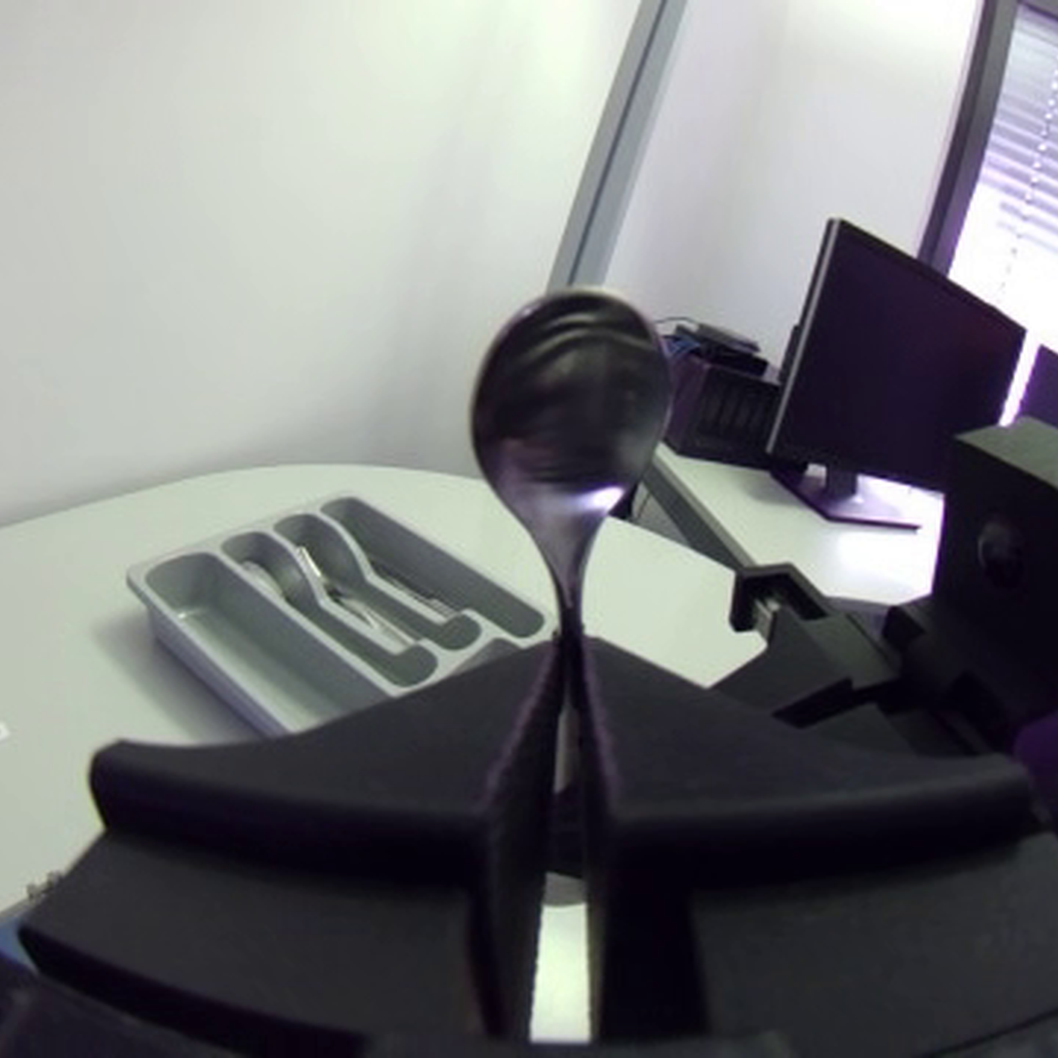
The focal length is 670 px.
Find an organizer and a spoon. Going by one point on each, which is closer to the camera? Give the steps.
Organizer: at (327, 562), depth ≈ 61.1 cm
Spoon: at (568, 412), depth ≈ 9.6 cm
Compare the depths: 9.6 < 61.1
Answer: spoon
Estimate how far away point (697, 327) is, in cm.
140.4
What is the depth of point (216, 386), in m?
0.712
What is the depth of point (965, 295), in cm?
119.1
